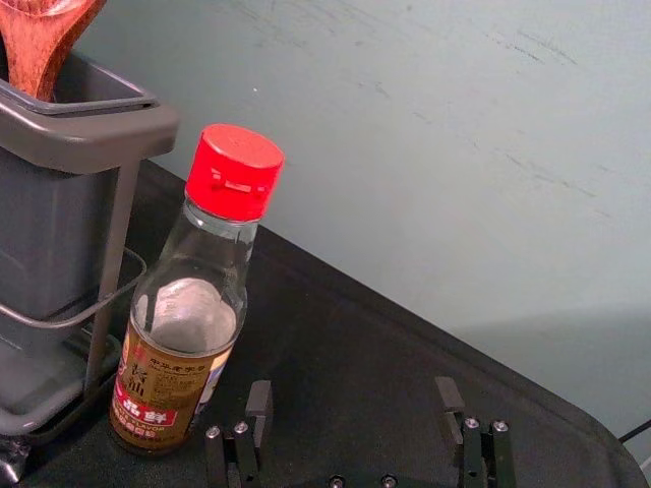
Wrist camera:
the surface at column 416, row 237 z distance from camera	0.700 m
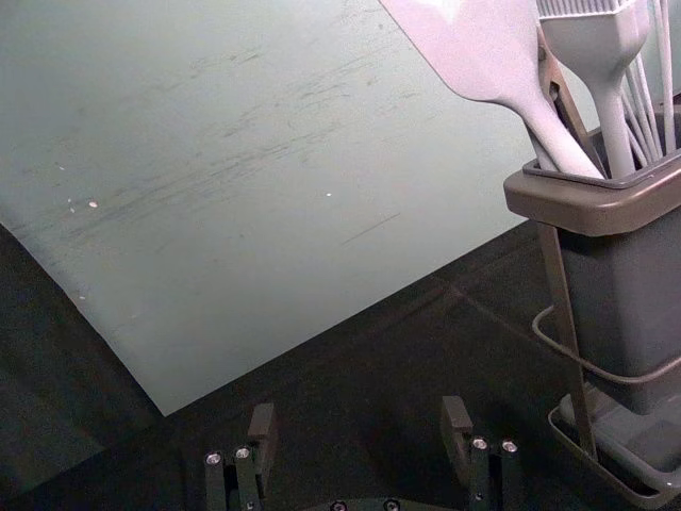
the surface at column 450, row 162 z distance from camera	0.759 m
